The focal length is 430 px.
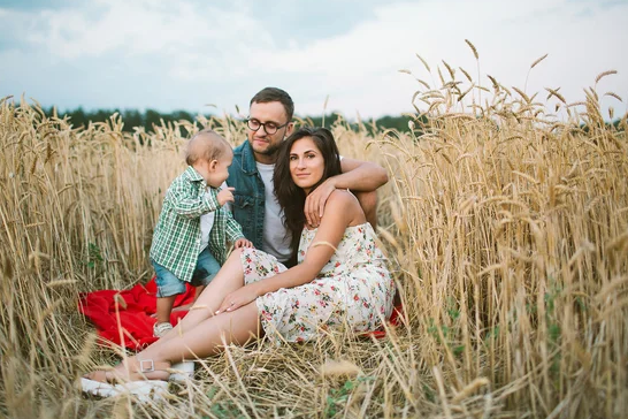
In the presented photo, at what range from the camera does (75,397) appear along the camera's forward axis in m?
1.59

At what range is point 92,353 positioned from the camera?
7.30ft

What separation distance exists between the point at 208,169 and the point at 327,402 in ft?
5.59

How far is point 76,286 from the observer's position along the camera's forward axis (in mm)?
2726

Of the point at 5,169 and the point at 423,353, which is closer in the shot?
the point at 423,353

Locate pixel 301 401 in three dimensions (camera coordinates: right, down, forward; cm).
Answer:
(-5, 79, 176)

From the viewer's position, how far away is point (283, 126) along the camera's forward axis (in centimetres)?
325

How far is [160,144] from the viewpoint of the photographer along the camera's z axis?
14.6 feet

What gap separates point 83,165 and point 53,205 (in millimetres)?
1371

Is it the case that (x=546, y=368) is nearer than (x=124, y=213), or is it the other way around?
(x=546, y=368)

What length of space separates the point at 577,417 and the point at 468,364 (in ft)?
1.09

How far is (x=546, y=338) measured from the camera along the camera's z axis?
4.53ft

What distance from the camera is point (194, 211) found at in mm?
2612

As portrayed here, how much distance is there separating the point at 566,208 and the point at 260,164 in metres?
2.19

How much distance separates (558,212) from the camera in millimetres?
1807

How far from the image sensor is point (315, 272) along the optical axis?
7.60 ft

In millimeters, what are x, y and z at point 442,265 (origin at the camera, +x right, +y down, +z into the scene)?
(622, 271, 2109)

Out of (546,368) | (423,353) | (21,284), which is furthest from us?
(21,284)

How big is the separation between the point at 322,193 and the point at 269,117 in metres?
0.95

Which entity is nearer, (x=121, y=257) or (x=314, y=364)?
(x=314, y=364)

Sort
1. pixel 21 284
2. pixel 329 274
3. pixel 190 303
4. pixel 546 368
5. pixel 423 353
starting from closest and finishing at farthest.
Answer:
pixel 546 368
pixel 423 353
pixel 21 284
pixel 329 274
pixel 190 303

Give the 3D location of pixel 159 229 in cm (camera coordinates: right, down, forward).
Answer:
(-101, 13, 279)

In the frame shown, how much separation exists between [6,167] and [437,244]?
7.38ft
